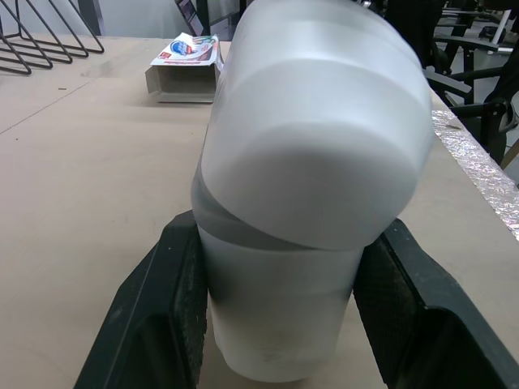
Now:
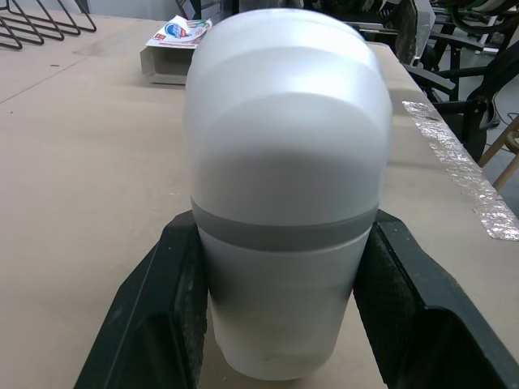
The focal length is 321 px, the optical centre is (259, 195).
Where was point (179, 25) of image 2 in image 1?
[185, 42]
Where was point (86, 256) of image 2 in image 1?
[86, 297]
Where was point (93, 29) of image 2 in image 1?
[101, 50]
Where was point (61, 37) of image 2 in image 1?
[69, 60]
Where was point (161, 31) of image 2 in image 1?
[167, 49]
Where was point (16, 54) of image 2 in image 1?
[25, 79]
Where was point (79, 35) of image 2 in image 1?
[87, 57]
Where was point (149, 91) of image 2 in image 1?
[155, 110]
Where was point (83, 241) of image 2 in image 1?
[83, 279]
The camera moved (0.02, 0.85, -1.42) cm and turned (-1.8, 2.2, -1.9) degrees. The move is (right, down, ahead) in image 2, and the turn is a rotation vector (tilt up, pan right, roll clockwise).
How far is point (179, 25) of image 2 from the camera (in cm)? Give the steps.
Same point in image 1: (185, 42)
Lens distortion: small
With the camera's turn undone = (185, 42) rotated by (1.8, -2.2, 1.9) degrees = (176, 25)
Shift in x = 176 − 179 = -3 px, too small to triangulate
Estimated depth ≈ 38.1 cm
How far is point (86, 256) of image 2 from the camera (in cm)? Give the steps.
Same point in image 1: (86, 297)
Lens distortion: small
With the camera's turn undone = (86, 297) rotated by (1.8, -2.2, 1.9) degrees = (68, 282)
Shift in y = 282 − 256 = 26 px
Pixels from centre = 282 − 195 = 87 px
Depth = (focal length × move down − pixels from centre × move ahead) ÷ shift = (321 × 0.85 − 87 × (-1.42)) ÷ 26 = (272.85 − (-123.54)) ÷ 26 = 396.39 ÷ 26 = 15.2 cm
